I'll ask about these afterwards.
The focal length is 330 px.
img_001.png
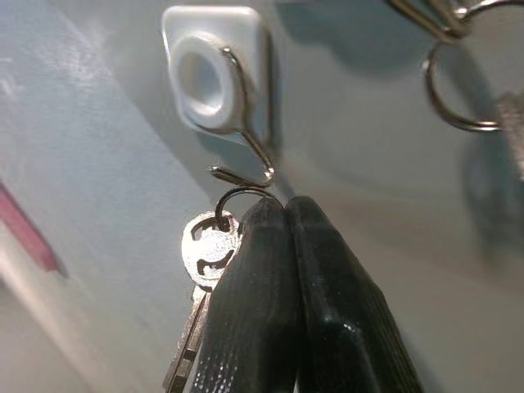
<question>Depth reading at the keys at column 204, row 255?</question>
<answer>11.1 cm</answer>
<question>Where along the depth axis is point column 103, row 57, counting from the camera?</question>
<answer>15.6 cm</answer>
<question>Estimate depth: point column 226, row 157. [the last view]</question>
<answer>12.8 cm</answer>
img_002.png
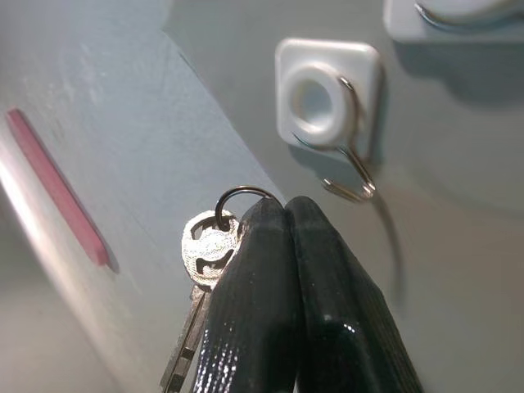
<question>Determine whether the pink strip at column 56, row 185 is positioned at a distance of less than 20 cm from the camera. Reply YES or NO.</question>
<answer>NO</answer>
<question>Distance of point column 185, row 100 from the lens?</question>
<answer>19.8 cm</answer>
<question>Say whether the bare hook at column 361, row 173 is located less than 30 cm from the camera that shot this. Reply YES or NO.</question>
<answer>YES</answer>
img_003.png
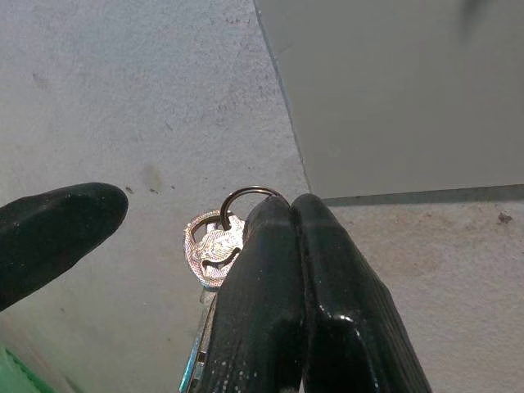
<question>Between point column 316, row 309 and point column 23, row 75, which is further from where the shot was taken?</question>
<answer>point column 23, row 75</answer>
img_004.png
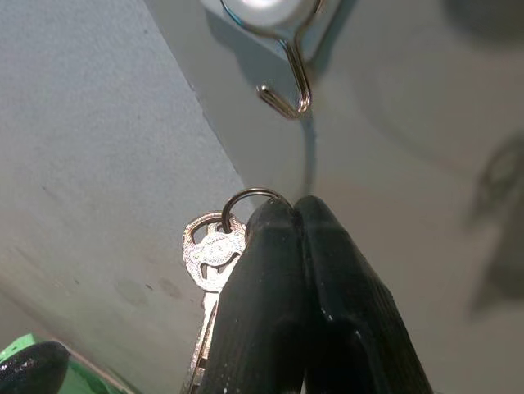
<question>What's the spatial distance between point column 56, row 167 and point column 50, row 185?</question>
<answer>3.7 cm</answer>
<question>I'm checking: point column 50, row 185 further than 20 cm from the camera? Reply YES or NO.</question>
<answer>YES</answer>
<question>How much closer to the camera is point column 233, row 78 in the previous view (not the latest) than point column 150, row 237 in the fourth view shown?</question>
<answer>6.5 cm</answer>
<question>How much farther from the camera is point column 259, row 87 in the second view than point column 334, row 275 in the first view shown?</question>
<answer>8.3 cm</answer>
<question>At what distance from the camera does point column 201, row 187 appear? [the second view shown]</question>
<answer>22.6 cm</answer>
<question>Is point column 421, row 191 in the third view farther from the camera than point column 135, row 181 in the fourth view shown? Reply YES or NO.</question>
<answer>NO</answer>
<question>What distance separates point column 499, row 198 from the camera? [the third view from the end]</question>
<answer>9.6 cm</answer>
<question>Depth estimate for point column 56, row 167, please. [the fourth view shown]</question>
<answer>25.4 cm</answer>
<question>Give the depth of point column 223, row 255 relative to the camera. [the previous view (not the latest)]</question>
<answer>10.6 cm</answer>
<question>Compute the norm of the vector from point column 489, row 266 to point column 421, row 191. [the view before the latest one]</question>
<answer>4.5 cm</answer>
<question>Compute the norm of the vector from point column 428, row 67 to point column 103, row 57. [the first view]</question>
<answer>14.6 cm</answer>
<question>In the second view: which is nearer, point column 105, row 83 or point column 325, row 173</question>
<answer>point column 325, row 173</answer>
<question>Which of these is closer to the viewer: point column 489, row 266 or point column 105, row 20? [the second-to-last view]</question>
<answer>point column 489, row 266</answer>
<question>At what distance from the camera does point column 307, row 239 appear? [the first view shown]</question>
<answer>7.7 cm</answer>
